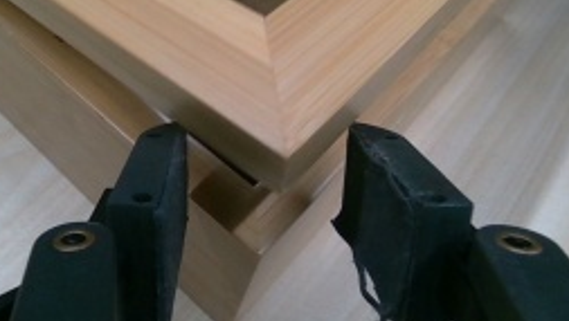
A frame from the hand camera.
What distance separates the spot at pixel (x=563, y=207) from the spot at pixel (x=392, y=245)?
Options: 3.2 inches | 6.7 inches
6.7 inches
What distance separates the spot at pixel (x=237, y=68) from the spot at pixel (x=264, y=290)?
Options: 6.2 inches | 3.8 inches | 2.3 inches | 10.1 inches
3.8 inches
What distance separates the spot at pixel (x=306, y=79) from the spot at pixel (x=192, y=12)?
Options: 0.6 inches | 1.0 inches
1.0 inches
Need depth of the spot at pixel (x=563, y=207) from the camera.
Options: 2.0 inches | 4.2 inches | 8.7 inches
8.7 inches
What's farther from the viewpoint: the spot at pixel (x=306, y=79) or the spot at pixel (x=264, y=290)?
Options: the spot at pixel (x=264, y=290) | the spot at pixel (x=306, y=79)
the spot at pixel (x=264, y=290)
